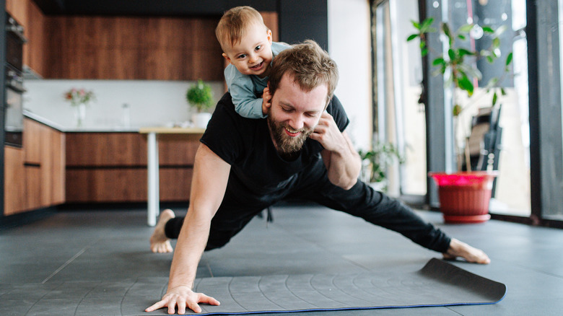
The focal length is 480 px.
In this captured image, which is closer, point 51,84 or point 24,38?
point 24,38

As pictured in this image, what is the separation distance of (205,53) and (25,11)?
2.26 metres

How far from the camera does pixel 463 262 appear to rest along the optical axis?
221 centimetres

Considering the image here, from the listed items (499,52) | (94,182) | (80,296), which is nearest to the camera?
(80,296)

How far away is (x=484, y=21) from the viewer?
182 inches

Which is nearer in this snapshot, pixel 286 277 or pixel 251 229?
pixel 286 277

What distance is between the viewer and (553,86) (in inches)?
144

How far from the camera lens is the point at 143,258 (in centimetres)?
240

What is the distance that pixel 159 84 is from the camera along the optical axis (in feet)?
22.6

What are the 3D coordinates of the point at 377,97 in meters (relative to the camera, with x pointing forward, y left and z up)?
(6.73, -1.35, 0.85)

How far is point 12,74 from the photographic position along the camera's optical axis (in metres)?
4.24

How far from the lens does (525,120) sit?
406 centimetres

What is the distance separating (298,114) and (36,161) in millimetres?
4239

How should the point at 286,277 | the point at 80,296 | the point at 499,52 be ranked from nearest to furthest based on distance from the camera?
the point at 80,296
the point at 286,277
the point at 499,52

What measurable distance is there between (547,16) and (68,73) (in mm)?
5683

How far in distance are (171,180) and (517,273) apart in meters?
4.89

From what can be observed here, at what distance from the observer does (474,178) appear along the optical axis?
3.92 metres

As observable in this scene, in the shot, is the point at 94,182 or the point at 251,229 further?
the point at 94,182

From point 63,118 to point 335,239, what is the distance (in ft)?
16.7

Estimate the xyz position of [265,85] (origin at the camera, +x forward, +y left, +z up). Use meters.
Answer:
(1.70, 0.06, 0.26)

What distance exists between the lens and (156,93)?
22.6 ft

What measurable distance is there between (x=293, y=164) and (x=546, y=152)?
278cm

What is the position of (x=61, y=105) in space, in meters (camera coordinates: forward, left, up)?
(6.71, 3.08, 0.73)
